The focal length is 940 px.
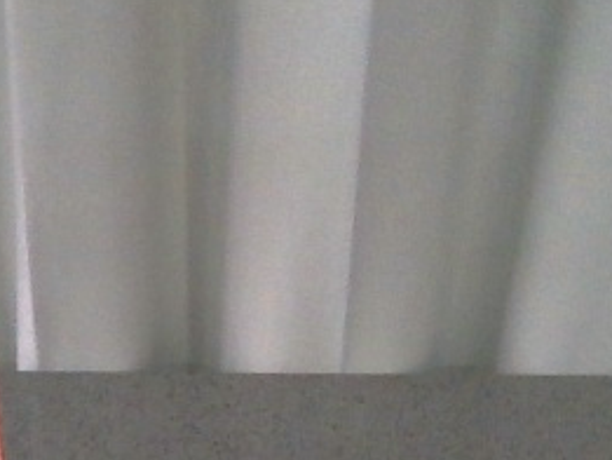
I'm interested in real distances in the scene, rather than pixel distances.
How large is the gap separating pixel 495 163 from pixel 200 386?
0.24m

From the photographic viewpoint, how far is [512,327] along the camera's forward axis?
0.67 meters

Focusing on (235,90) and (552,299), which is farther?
(552,299)

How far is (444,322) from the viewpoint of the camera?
0.66 meters

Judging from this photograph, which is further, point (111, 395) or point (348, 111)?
point (111, 395)

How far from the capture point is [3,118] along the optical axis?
543 millimetres

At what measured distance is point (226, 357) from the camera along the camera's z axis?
25.78 inches

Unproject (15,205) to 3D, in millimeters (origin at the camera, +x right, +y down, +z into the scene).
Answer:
(-182, -16, 569)

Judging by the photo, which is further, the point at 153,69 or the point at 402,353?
the point at 402,353

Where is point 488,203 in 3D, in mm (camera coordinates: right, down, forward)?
(114, -16, 633)

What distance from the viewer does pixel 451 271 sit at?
2.119ft

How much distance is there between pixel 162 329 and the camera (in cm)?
64.2

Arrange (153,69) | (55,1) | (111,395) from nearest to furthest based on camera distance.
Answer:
(55,1) < (153,69) < (111,395)

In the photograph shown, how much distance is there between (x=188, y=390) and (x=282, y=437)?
0.246 ft

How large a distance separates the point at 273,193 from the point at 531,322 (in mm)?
206

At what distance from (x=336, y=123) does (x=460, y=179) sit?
0.316 ft

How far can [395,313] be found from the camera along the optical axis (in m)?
0.64

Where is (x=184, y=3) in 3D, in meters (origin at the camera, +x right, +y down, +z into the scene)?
(-0.071, -0.131, 0.547)

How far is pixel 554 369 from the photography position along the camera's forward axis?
0.68 meters

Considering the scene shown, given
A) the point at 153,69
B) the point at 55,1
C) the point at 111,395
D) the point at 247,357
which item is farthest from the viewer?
the point at 247,357

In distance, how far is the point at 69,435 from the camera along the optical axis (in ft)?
1.83

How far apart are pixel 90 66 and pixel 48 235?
0.368 feet

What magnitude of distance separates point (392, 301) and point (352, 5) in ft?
0.65
